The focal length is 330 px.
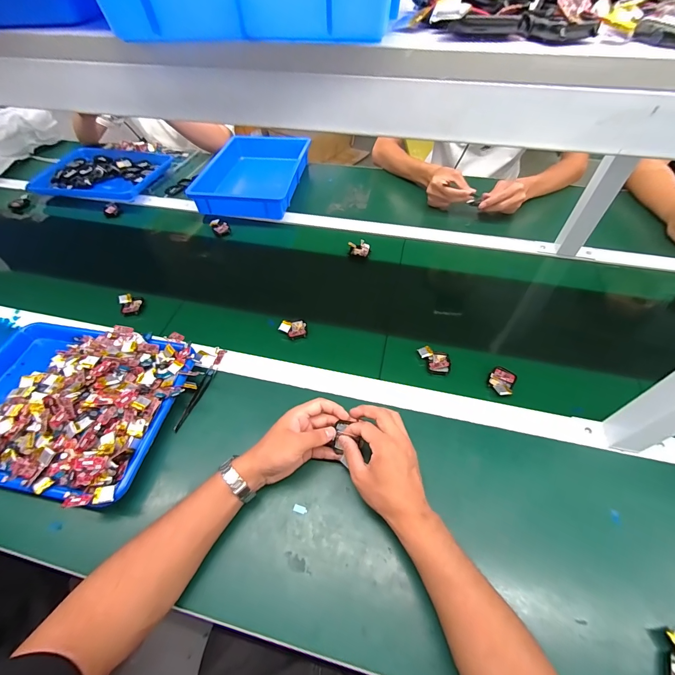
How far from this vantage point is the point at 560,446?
1.515 feet

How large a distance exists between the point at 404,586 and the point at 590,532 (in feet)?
0.776

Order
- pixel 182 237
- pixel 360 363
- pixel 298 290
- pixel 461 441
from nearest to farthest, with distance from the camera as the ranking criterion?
1. pixel 461 441
2. pixel 360 363
3. pixel 182 237
4. pixel 298 290

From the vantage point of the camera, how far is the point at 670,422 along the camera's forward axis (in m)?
0.388

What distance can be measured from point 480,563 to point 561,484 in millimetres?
152

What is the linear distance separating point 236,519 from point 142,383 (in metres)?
0.238

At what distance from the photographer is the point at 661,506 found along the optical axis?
41.2cm

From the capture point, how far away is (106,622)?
312mm

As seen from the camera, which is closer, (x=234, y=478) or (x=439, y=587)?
(x=439, y=587)

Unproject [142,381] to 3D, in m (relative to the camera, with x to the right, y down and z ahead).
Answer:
(-0.289, 0.065, 0.493)

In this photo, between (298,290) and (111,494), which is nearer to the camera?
(111,494)

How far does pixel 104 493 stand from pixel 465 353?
0.545m

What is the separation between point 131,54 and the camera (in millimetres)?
271

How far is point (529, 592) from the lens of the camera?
0.373 m

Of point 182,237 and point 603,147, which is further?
point 182,237

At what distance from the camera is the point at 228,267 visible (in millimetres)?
1441

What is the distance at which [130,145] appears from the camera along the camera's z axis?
3.371 feet

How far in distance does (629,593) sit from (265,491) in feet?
1.416

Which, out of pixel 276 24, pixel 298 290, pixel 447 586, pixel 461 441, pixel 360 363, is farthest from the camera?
pixel 298 290

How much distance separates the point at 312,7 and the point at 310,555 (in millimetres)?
504

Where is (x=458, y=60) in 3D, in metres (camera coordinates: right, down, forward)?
(0.082, -0.188, 0.225)

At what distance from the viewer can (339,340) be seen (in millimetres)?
594

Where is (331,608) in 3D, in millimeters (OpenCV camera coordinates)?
(-6, 299, 367)
